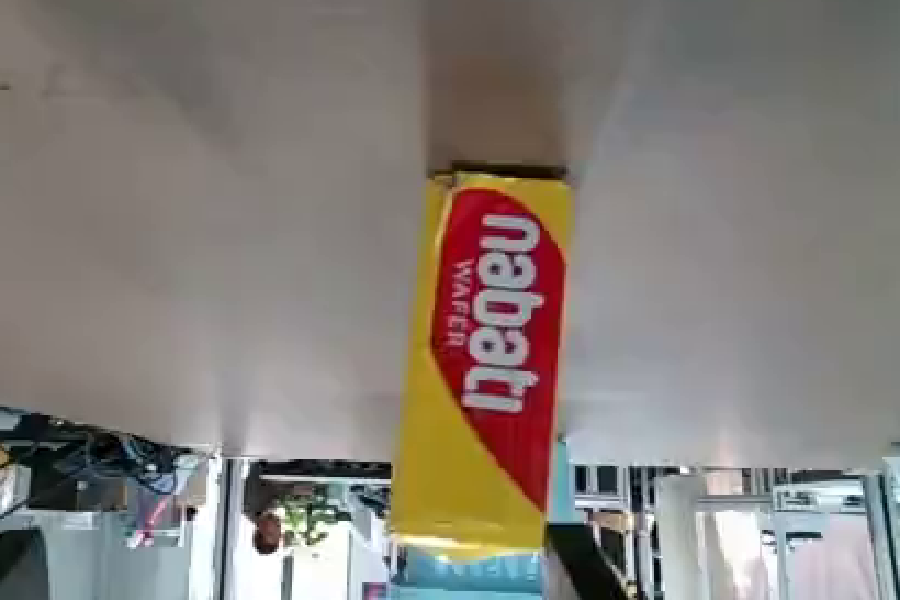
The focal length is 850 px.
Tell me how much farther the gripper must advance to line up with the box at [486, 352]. About 4.6 centimeters, forward only.
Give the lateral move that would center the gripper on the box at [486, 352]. I'd say 4.0 centimeters right.
